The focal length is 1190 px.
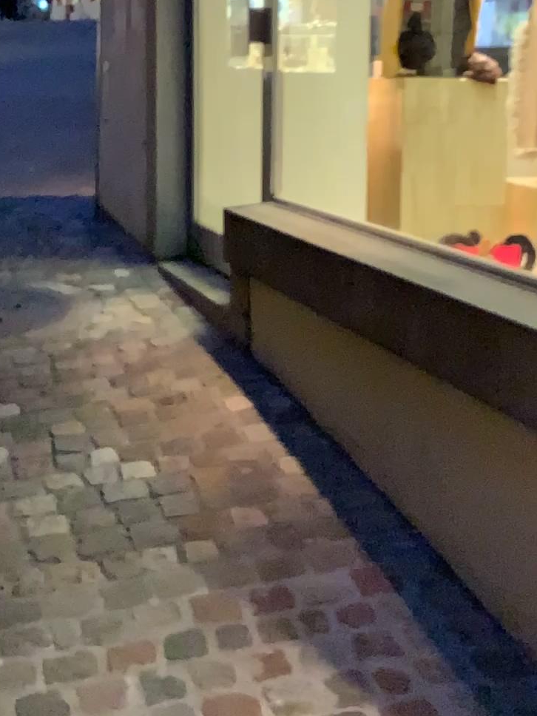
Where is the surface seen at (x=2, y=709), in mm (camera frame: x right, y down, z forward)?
(-443, 583, 2074)

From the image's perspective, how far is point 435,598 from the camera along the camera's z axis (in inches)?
93.4

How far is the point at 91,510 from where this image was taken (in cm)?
275

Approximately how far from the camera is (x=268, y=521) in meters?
2.70

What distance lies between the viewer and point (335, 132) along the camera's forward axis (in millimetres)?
3546

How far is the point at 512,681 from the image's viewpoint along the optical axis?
2113 millimetres

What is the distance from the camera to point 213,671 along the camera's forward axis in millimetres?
2174

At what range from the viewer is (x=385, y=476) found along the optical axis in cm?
277

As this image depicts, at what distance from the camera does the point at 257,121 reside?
3931 mm

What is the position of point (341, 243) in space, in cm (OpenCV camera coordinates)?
(18, -28, 294)

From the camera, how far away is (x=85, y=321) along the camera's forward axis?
13.3ft

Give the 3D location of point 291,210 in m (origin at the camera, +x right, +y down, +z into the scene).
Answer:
(0.07, -0.43, 3.43)

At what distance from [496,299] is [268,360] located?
1418mm
